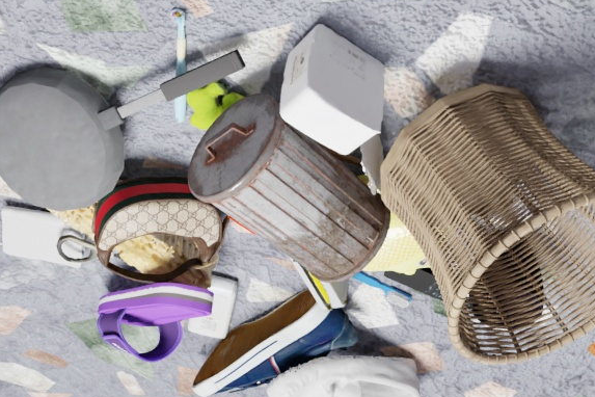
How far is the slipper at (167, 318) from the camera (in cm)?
129.1
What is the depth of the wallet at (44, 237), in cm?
130.6
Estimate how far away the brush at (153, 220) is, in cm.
123.9
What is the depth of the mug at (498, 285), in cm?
114.8
